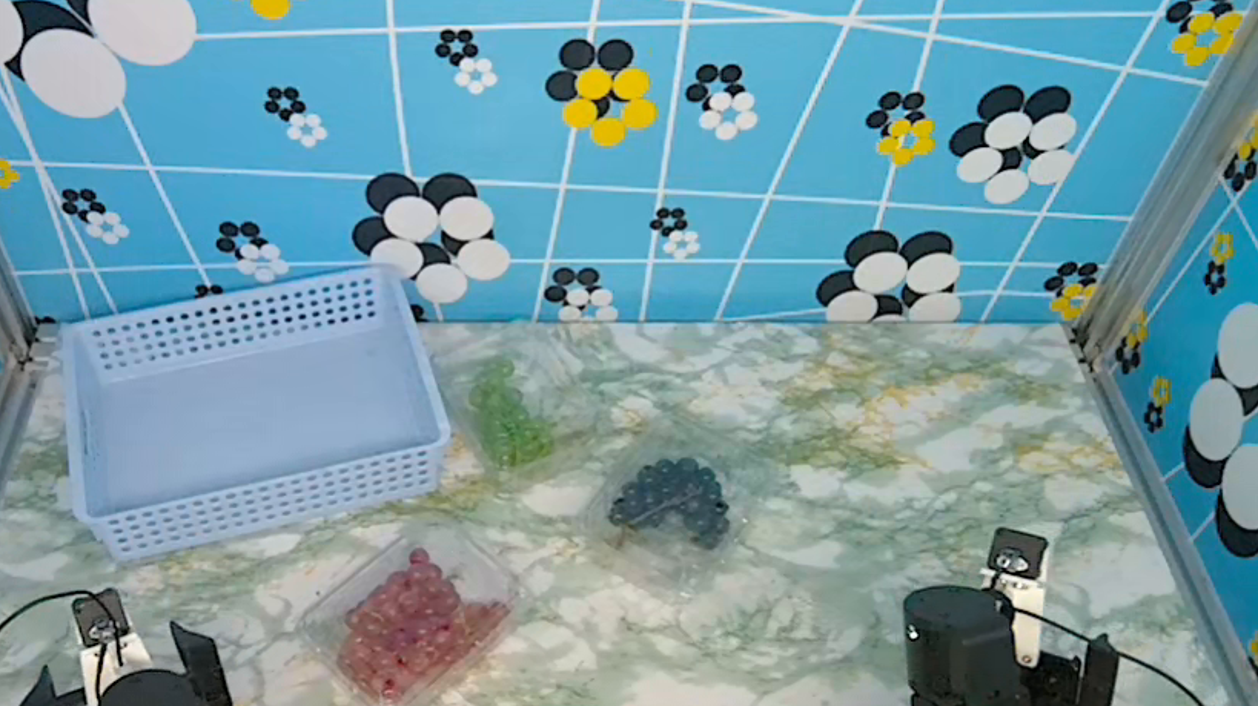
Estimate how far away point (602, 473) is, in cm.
111.1
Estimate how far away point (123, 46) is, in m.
1.01
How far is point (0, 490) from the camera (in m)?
1.12
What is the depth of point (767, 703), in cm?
95.8
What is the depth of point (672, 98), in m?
1.06
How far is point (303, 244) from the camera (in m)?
1.19
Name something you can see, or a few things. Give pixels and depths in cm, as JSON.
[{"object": "green grape bunch", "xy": [506, 422], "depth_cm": 112.4}]
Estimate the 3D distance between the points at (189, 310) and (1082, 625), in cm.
89.5
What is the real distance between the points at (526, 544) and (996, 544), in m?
0.42
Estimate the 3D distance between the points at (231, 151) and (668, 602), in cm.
59.8
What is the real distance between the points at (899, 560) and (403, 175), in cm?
60.3
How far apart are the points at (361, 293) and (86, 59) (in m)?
0.34
